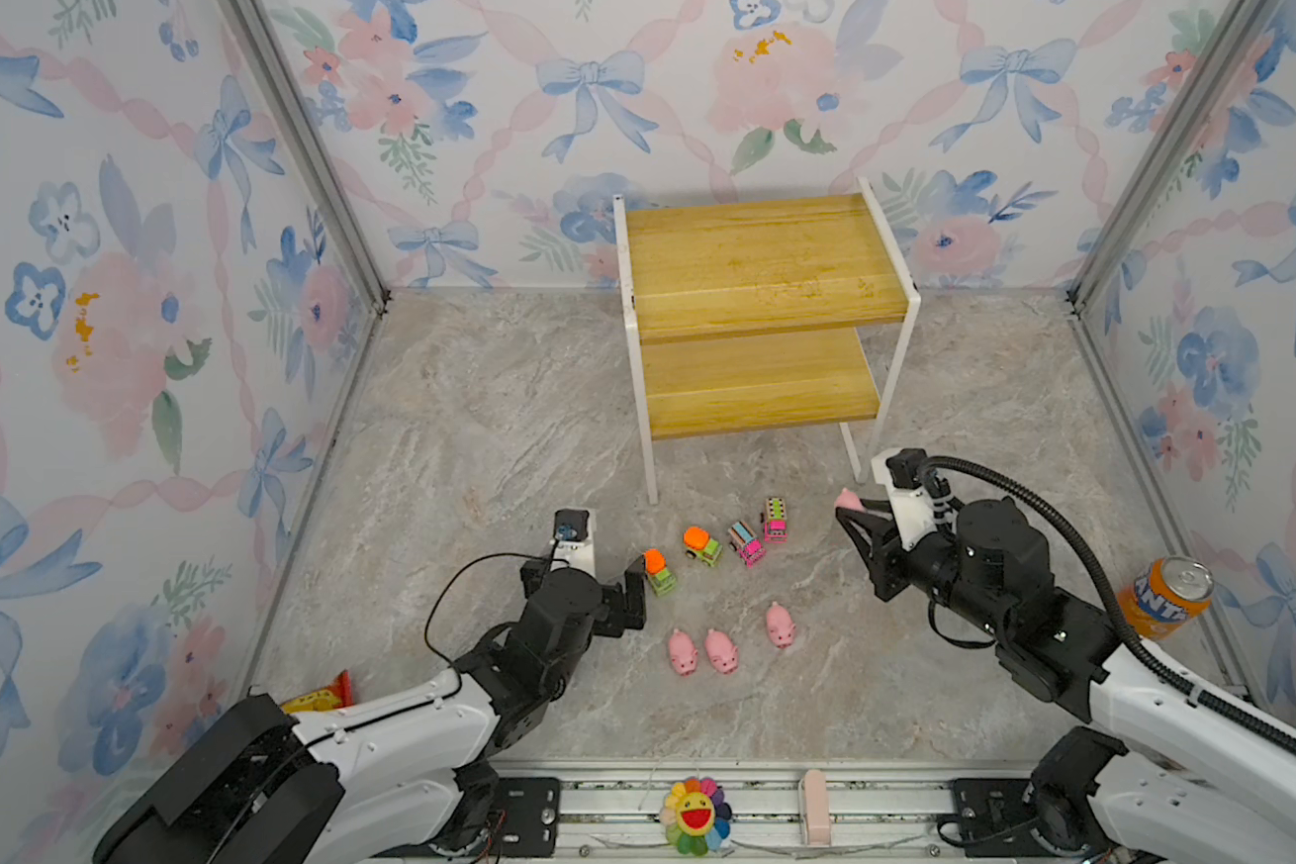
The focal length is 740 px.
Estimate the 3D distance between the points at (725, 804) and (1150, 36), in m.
1.033
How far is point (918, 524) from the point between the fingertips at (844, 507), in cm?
11.4
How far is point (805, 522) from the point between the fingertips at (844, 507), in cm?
17.4
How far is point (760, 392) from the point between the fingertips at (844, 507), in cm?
17.9
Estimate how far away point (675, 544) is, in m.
0.945
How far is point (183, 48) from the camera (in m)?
0.798
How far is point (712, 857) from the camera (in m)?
0.735
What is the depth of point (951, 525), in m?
0.738
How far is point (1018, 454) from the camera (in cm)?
103.7
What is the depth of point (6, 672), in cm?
58.3
